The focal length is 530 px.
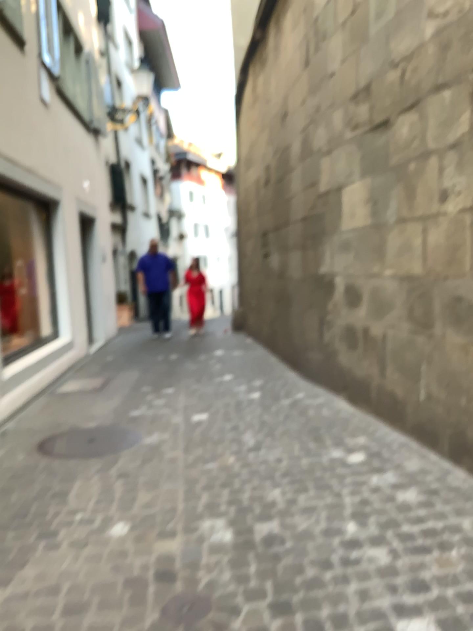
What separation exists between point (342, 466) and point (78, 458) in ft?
5.48

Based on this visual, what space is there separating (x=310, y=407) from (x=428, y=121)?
2.25 metres

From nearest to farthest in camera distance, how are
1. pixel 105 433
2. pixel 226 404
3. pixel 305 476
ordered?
pixel 305 476, pixel 105 433, pixel 226 404

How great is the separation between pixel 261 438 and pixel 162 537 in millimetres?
1309

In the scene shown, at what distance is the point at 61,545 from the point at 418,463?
6.16 ft

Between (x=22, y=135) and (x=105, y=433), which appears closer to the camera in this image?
(x=105, y=433)

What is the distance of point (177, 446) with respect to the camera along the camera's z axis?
360cm

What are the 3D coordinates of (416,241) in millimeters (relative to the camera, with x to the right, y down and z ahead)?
(1091, -404, 3211)

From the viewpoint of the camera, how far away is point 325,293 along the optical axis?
462cm

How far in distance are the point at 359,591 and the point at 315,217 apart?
347 cm

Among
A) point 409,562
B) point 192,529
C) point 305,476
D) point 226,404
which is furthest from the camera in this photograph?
point 226,404

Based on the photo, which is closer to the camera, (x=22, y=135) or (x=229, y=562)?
(x=229, y=562)

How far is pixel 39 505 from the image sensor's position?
2785 millimetres

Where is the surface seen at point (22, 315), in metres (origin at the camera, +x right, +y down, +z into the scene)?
(-1.83, 0.06, 4.57)

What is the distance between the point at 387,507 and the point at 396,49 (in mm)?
2727

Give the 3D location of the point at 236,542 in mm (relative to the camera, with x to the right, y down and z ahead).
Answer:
(5, 1009, 2301)

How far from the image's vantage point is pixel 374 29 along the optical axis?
3607 millimetres

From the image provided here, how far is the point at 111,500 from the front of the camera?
281 cm

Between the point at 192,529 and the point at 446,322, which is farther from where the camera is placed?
the point at 446,322

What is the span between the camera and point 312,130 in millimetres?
4852

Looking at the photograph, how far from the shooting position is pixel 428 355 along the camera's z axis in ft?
10.3

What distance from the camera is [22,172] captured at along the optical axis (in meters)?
4.66

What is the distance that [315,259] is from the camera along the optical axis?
483 cm
